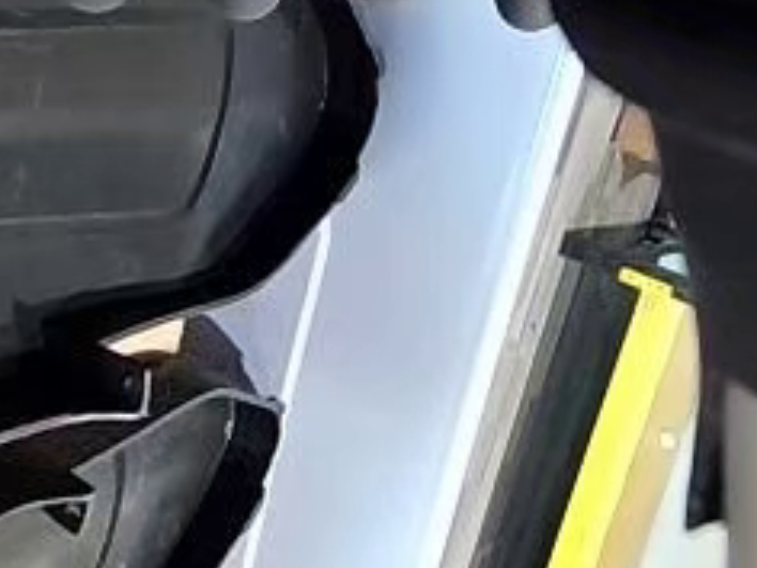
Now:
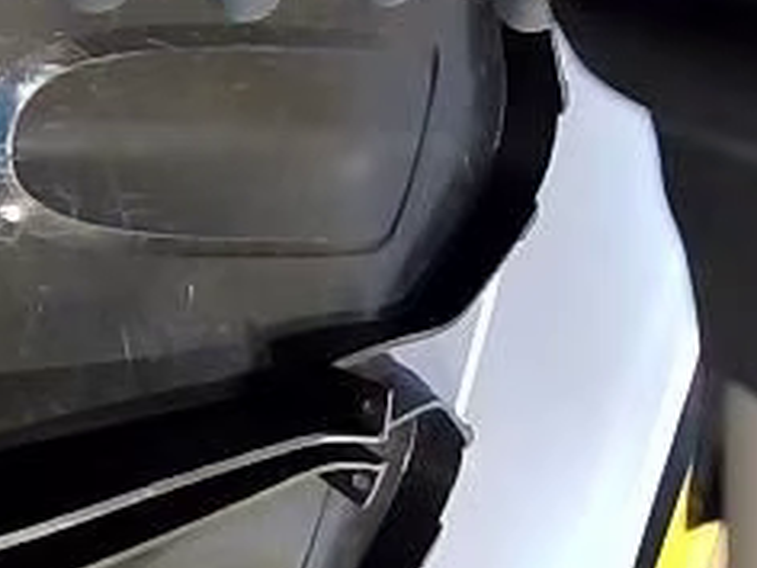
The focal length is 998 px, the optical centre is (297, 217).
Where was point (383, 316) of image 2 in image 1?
[188, 282]
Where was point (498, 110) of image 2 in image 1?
[315, 79]
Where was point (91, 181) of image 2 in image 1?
out of view
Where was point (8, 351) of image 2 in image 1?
out of view
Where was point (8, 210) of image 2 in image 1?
out of view
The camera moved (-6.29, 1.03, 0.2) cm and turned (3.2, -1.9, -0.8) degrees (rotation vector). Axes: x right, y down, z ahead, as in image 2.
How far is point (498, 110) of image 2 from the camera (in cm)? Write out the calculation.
In image 1: (315, 79)
Lens distortion: small
Corrected for the turn = (315, 79) rotated by (-3.2, 1.9, 0.8) degrees = (349, 136)
Disparity in x = 349 − 498 = -149 px
Pixels from centre = 349 − 297 = 52 px
Depth = (focal length × move right − pixels from centre × move ahead) ÷ disparity = (998 × (-6.29) − 52 × 0.2) ÷ (-149) = (-6277.42 − 10.4) ÷ (-149) = -6287.82 ÷ (-149) = 42.2 cm
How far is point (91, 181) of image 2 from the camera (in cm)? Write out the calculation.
In image 1: out of view, so can't triangulate
Depth by eye ≈ 24.8 cm
